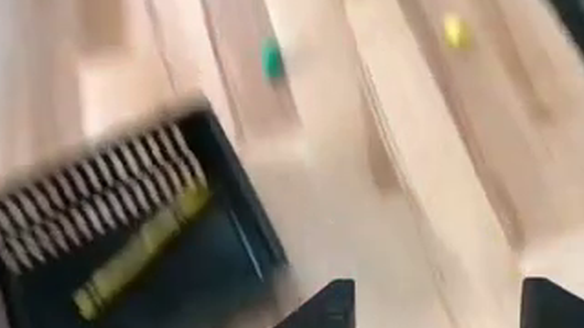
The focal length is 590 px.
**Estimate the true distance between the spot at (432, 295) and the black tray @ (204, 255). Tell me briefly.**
Around 127 millimeters.

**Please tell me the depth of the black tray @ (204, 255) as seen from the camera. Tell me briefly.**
Looks like 334 millimeters.

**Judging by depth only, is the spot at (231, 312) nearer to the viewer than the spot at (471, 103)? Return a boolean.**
True

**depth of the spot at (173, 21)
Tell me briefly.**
Close to 449 millimeters.

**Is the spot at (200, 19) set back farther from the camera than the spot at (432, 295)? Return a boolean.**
True

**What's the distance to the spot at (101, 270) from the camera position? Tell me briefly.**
The camera is 340 millimeters from the spot at (101, 270).

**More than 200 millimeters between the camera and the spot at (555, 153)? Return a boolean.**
True

